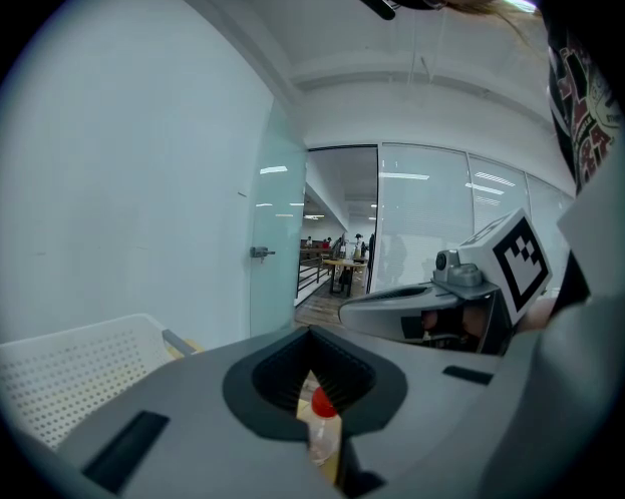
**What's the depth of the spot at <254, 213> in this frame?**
1.05 m

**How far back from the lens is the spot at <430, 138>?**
1.33 m

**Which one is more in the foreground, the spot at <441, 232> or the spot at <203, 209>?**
the spot at <203, 209>

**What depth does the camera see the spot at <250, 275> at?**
1.01 m

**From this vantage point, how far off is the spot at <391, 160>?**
1.49 m

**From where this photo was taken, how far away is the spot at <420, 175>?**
1.40 m

